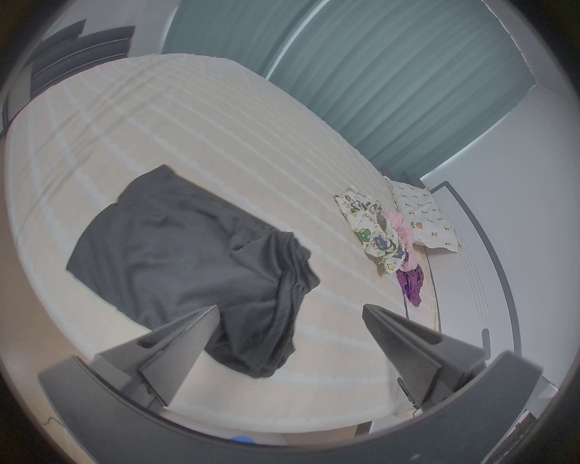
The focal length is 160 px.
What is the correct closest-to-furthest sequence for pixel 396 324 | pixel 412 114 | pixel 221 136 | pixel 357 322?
pixel 396 324, pixel 357 322, pixel 221 136, pixel 412 114

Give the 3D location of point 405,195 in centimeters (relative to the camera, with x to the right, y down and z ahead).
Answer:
(85.9, -27.0, 98.2)

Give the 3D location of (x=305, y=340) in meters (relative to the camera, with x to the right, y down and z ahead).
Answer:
(0.025, 0.168, 0.214)

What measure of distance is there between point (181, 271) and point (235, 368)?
13.1cm

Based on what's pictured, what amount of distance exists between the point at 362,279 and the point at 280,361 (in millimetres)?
277

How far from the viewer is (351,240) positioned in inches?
16.04

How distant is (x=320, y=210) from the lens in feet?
1.266

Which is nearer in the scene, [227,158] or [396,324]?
[396,324]

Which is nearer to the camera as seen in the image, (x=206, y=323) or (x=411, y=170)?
(x=206, y=323)

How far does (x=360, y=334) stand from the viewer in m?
0.277

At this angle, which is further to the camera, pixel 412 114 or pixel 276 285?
pixel 412 114

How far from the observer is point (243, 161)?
0.316 meters

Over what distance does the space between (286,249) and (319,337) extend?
0.524 feet

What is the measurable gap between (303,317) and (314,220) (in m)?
0.207

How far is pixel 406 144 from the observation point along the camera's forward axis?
1.162 m

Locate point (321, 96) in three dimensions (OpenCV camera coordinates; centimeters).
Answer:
(28.0, -119.5, 109.7)

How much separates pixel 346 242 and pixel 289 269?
0.755 ft

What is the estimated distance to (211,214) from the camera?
0.644 ft

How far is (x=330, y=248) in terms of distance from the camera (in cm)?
34.3

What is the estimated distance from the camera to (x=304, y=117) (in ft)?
2.503

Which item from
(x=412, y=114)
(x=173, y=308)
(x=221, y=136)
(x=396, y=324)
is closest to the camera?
(x=396, y=324)

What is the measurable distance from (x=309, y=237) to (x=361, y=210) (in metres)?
0.253

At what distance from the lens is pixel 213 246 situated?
7.42 inches
